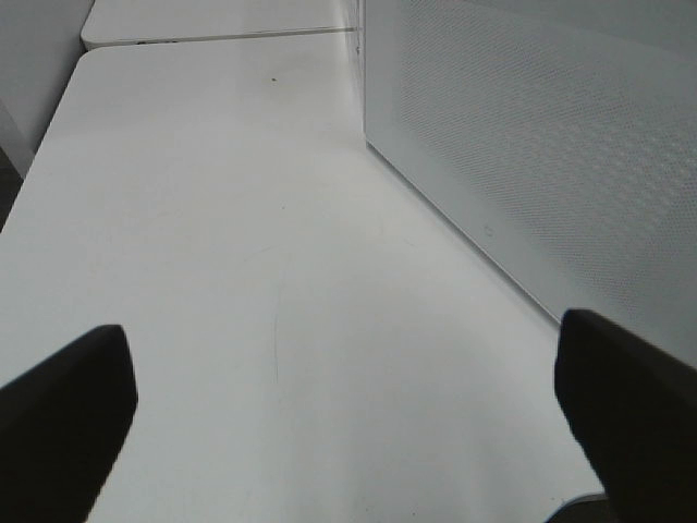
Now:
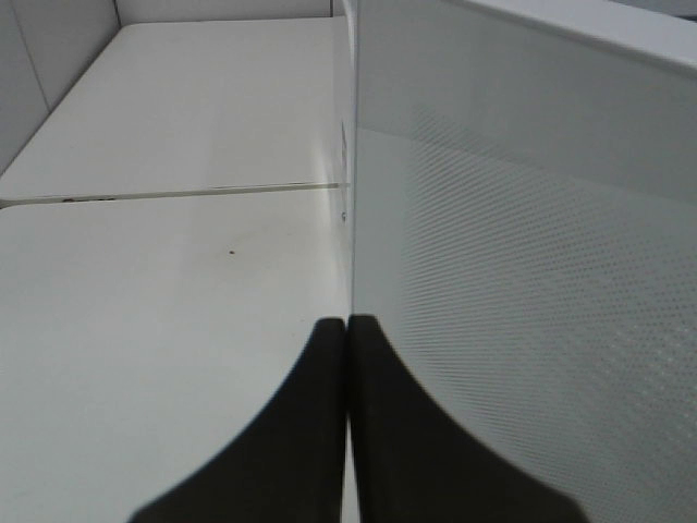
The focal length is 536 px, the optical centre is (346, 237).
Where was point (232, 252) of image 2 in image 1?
[274, 79]
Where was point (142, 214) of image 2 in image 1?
[200, 52]
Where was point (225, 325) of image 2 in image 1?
[274, 127]
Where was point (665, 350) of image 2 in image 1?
[517, 78]
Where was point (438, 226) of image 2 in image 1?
[415, 30]
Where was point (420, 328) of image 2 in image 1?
[405, 106]
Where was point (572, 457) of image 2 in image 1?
[482, 160]
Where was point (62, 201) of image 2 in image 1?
[137, 43]
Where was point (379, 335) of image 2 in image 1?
on the gripper
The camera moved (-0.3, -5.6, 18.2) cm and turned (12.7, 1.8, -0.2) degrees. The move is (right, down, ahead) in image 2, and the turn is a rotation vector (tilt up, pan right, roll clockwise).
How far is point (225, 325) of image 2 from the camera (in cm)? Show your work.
Same point in image 1: (274, 127)
Lens distortion: small
Without the rotation = (274, 127) rotated by (-12.7, -1.8, 0.2) degrees = (259, 247)
Shift in y = 247 − 325 = -78 px
Pixels from centre = 247 − 237 = 10 px
Depth = (focal length × move down − pixels from centre × move ahead) / shift = (536 × (-5.6) − 10 × 18.2) / (-78) = (-3001.6 − 182) / (-78) = -3183.6 / (-78) = 40.8 cm
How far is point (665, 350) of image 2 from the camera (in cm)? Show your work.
Same point in image 1: (517, 78)
Lens distortion: small
Without the rotation = (517, 78) rotated by (-12.7, -1.8, 0.2) degrees = (493, 203)
Shift in x = 493 − 665 = -172 px
Pixels from centre = 493 − 346 = 147 px
Depth = (focal length × move right − pixels from centre × move ahead) / shift = (536 × (-0.3) − 147 × 18.2) / (-172) = (-160.8 − 2675.4) / (-172) = -2836.2 / (-172) = 16.5 cm
